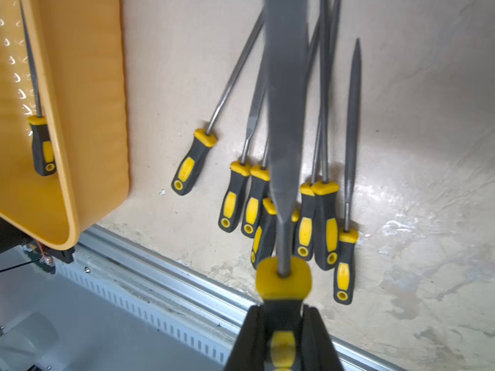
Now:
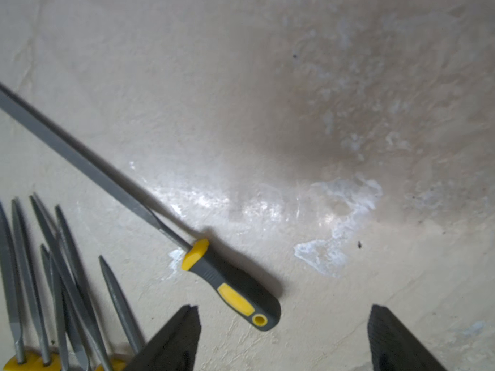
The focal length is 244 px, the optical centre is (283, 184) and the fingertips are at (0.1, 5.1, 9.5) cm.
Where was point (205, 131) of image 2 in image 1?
out of view
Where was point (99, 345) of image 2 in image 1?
[323, 151]
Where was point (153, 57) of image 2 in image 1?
out of view
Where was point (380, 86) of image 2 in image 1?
out of view
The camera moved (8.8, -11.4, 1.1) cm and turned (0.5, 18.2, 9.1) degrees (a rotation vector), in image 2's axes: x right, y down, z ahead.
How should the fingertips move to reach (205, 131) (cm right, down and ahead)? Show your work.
Match in image 1: out of view, so can't triangulate
Estimated depth ≈ 10.9 cm
Right of the camera ≈ -3.5 cm
Down from the camera ≈ -2.2 cm
Offset = (right, down, depth) − fingertips = (-3.5, -2.2, 10.9) − (0.1, 5.1, 9.5) = (-3.6, -7.3, 1.4) cm
Between the fingers? no
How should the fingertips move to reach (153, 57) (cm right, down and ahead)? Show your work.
Match in image 1: out of view, so can't triangulate
Estimated depth ≈ 9.8 cm
Right of the camera ≈ -5.2 cm
Down from the camera ≈ -4.7 cm
Offset = (right, down, depth) − fingertips = (-5.2, -4.7, 9.8) − (0.1, 5.1, 9.5) = (-5.3, -9.8, 0.3) cm
Between the fingers? no
